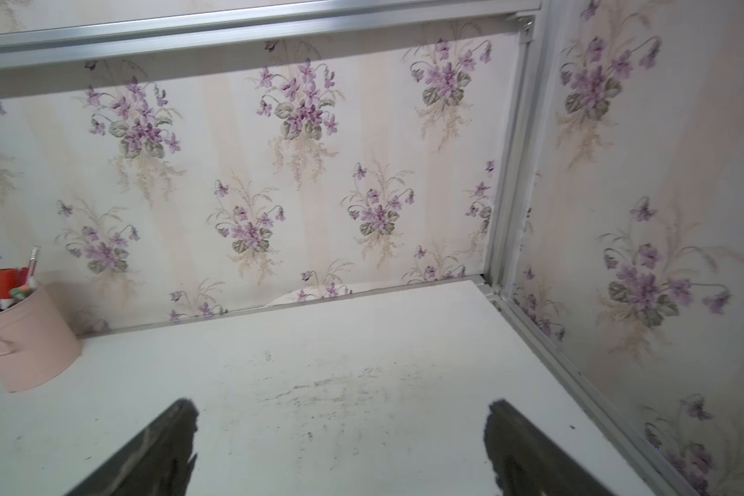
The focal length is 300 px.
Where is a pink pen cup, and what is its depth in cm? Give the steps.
Pixel: (26, 342)
Edges: (3, 311), (42, 383)
Size in the image = √((42 − 3)² + (383 − 311)²) = 82 px
Physical size ≈ 11.0 cm
Distance = focal length × physical size ÷ size in the image = 300 × 11.0 ÷ 82 = 40.2 cm
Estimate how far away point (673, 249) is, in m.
0.297
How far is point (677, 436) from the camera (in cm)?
30.9
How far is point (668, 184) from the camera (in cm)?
29.5
